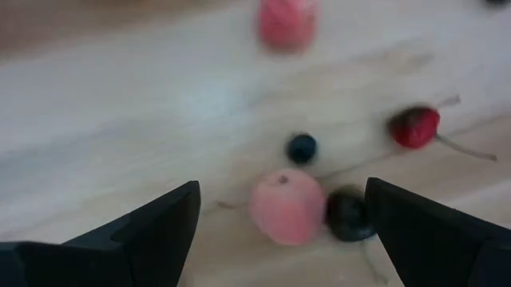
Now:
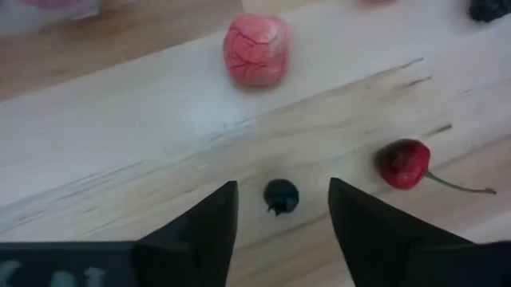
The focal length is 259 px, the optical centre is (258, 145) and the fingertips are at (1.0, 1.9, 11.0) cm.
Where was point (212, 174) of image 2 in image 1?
[235, 129]
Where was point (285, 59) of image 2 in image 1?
[311, 25]
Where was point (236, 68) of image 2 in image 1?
[270, 26]
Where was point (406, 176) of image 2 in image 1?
[417, 135]
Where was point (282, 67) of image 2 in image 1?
[308, 32]
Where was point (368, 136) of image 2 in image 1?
[382, 103]
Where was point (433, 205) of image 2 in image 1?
[439, 168]
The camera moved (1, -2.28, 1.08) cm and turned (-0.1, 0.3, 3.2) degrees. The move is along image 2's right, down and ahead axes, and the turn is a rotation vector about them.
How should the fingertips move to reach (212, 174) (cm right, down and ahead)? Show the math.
In image 1: (235, 129)
Lens distortion: small
Without the rotation = (235, 129) rotated by (0.1, -0.3, -3.2) degrees = (233, 130)
Shift in y = 130 − 174 = -44 px
Pixels from centre = 130 − 145 = -15 px
Depth = (focal length × move down − pixels from centre × move ahead) / shift = (259 × (-2.28) − (-15) × 1.08) / (-44) = (-590.52 − (-16.2)) / (-44) = -574.32 / (-44) = 13.1 cm
Right of the camera = (x − centre x) × depth / focal length = (212 − 258) × 13.1 / 259 = -2.3 cm
Down from the camera = (y − centre y) × depth / focal length = (174 − 145) × 13.1 / 259 = 1.5 cm
Offset = (right, down, depth) − fingertips = (-2.3, 1.5, 13.1) − (1.0, 1.9, 11.0) = (-3.3, -0.4, 2.1) cm
Is that point where the fingertips would close? no
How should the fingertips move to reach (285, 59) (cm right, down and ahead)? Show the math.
In image 1: (311, 25)
Lens distortion: small
Without the rotation = (311, 25) rotated by (0.1, -0.3, -3.2) degrees = (303, 22)
Shift in y = 22 − 59 = -37 px
Pixels from centre = 22 − 145 = -123 px
Depth = (focal length × move down − pixels from centre × move ahead) / shift = (259 × (-2.28) − (-123) × 1.08) / (-37) = (-590.52 − (-132.84)) / (-37) = -457.68 / (-37) = 12.4 cm
Right of the camera = (x − centre x) × depth / focal length = (285 − 258) × 12.4 / 259 = 1.3 cm
Down from the camera = (y − centre y) × depth / focal length = (59 − 145) × 12.4 / 259 = -4.1 cm
Offset = (right, down, depth) − fingertips = (1.3, -4.1, 12.4) − (1.0, 1.9, 11.0) = (0.3, -6.0, 1.4) cm
Is that point where the fingertips would close? no
